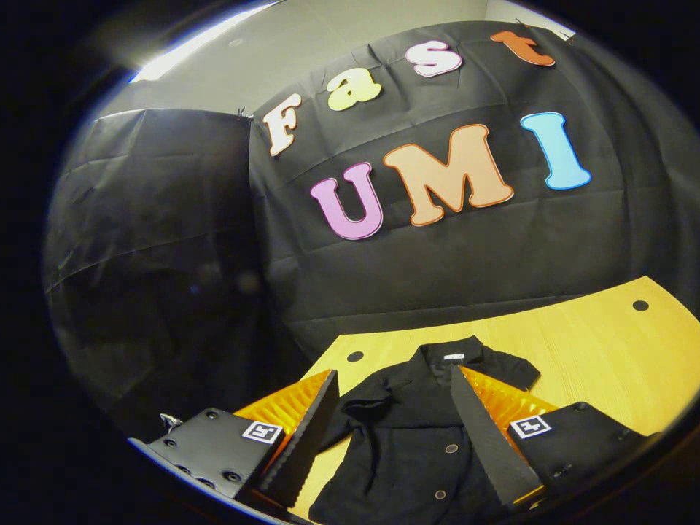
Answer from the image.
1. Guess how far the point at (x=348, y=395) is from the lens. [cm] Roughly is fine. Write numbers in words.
forty-three centimetres
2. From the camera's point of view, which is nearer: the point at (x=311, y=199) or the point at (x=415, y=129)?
the point at (x=415, y=129)
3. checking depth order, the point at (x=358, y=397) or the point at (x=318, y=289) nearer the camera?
the point at (x=358, y=397)
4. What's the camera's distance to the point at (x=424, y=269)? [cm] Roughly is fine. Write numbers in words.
seventy-six centimetres
